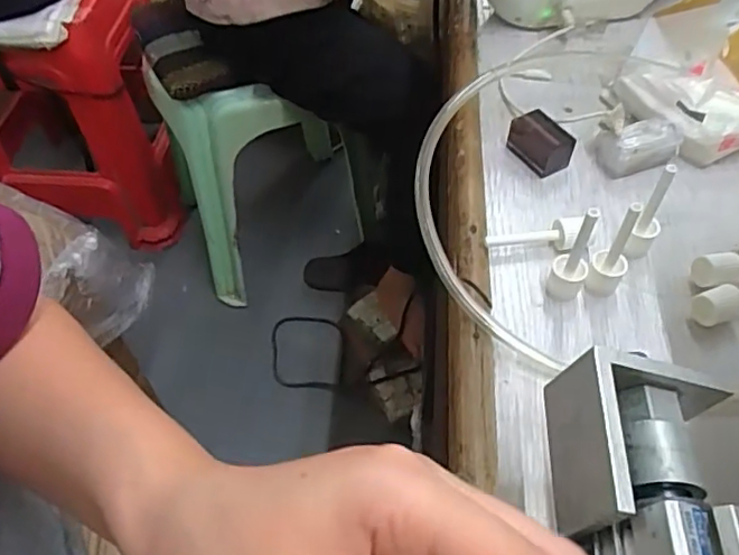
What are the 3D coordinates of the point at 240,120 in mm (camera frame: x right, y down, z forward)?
(-192, -232, 951)

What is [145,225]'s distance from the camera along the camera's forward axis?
4.315 ft

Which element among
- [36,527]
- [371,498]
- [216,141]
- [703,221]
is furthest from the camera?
[216,141]

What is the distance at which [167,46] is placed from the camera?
37.80 inches

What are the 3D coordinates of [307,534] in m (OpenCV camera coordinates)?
(-0.015, 0.062, 0.156)

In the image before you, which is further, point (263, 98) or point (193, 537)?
point (263, 98)

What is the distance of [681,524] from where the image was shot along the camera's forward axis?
0.635 ft

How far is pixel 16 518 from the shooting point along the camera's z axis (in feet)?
1.15

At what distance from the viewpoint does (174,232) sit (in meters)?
1.33

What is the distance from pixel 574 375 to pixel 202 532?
0.15m

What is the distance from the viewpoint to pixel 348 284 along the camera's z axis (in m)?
1.22

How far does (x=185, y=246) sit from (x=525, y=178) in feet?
3.36

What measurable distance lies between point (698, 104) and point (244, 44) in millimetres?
634

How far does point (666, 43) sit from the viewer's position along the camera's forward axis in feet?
1.48

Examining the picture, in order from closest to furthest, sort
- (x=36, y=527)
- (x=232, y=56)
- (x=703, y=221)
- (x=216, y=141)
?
(x=36, y=527) → (x=703, y=221) → (x=232, y=56) → (x=216, y=141)

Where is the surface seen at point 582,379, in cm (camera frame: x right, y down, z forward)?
(8.1, 3.8, 24.4)

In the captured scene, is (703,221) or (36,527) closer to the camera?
(36,527)

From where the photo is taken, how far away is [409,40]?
3.042 feet

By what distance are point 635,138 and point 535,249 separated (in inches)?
4.05

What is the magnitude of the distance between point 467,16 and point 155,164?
0.87 m

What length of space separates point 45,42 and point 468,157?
0.85 meters

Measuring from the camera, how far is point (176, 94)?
3.079 feet
